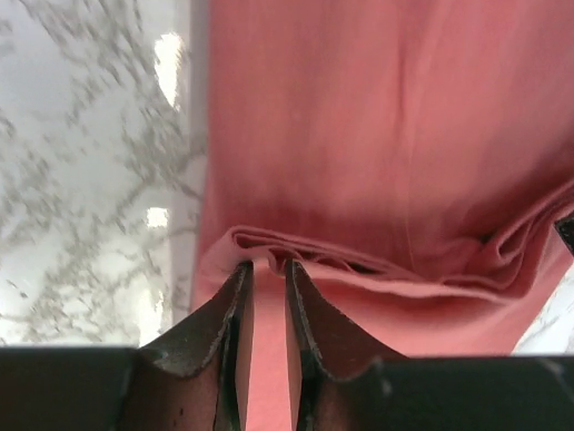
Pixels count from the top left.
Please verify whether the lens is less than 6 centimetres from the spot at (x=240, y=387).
No.

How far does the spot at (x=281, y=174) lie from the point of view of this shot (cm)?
16.2 centimetres from the camera.

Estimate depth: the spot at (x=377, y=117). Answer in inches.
The spot at (x=377, y=117) sits about 6.6 inches away.

